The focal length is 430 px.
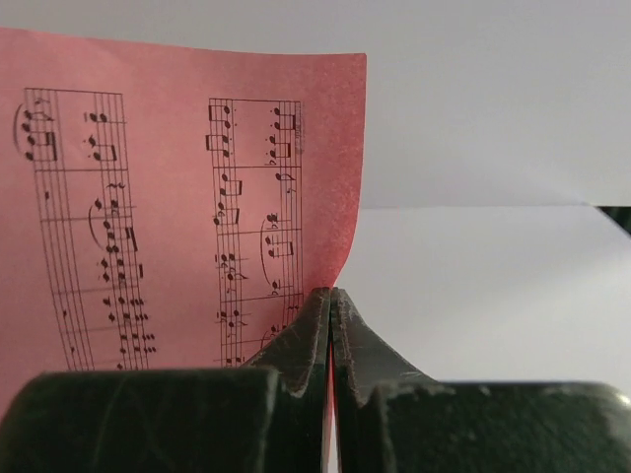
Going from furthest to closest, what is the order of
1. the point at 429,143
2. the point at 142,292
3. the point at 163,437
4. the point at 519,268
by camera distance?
the point at 429,143, the point at 519,268, the point at 142,292, the point at 163,437

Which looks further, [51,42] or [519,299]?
[519,299]

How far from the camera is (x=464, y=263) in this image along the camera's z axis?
0.604 metres

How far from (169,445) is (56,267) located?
0.388 ft

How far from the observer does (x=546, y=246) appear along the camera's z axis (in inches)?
25.17

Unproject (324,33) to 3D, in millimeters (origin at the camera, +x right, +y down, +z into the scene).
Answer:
(13, -266, 561)

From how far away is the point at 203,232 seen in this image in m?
0.137

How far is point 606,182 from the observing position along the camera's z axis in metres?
0.700

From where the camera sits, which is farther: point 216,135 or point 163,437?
point 216,135

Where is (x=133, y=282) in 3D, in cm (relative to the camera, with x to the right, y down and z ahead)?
(-5.7, 1.4, 13.5)

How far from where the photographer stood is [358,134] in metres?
0.140

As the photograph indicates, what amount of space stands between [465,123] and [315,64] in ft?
1.854

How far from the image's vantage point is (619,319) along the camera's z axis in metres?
0.530

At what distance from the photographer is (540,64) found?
1.911 ft

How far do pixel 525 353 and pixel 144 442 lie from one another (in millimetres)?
542

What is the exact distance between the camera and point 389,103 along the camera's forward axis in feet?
2.025
